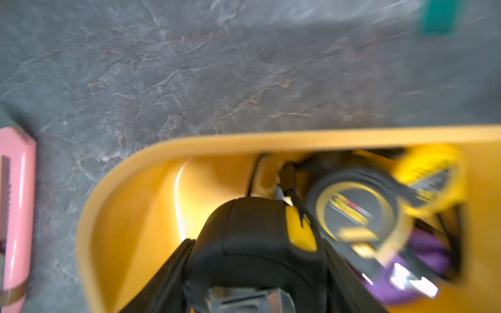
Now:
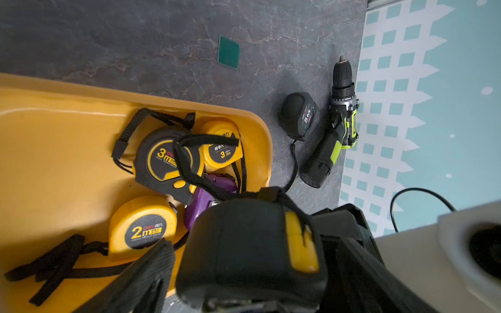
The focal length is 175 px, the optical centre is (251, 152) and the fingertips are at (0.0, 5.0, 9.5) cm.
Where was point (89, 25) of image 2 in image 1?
[255, 42]
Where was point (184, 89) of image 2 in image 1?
[359, 93]
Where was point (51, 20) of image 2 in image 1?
[225, 50]
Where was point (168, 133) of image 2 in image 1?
[348, 174]
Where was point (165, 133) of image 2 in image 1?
[344, 174]
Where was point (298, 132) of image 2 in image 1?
out of view
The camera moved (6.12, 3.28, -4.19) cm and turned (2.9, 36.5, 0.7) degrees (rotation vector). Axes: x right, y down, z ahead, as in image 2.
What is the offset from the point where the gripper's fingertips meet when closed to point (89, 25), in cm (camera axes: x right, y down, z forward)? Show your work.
Match in image 1: (255, 42)
Lens distortion: small
Without the rotation = (255, 42) rotated by (-2.9, -36.5, -0.7) degrees = (128, 32)
Parallax in x = 128 - 89 = 39 px
Pixels from centre = 128 - 251 = -123 px
Depth = (focal length · move right - pixels from centre · move ahead) / parallax = (175 · 6.12 - (-123) · (-4.19)) / 39 = (1071 - 515.37) / 39 = 555.63 / 39 = 14.2 cm
Right of the camera ≈ -13.3 cm
Down from the camera ≈ -9.7 cm
Offset = (right, down, depth) - fingertips = (-13.3, -9.7, 14.2) - (0.0, 5.0, 9.5) = (-13.3, -14.7, 4.7) cm
Is that point where the fingertips would close? no
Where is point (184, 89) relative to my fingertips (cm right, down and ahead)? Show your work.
Match in image 1: (359, 93)
Lens distortion: small
Without the rotation = (359, 93) rotated by (-2.9, -36.5, -0.7) degrees = (235, 110)
Parallax in x = 235 - 184 = 51 px
Pixels from centre = 235 - 251 = -16 px
Depth = (focal length · move right - pixels from centre · move ahead) / parallax = (175 · 6.12 - (-16) · (-4.19)) / 51 = (1071 - 67.04) / 51 = 1003.96 / 51 = 19.7 cm
Right of the camera ≈ -7.6 cm
Down from the camera ≈ -6.7 cm
Offset = (right, down, depth) - fingertips = (-7.6, -6.7, 19.7) - (0.0, 5.0, 9.5) = (-7.6, -11.7, 10.2) cm
Is that point where the fingertips would close? no
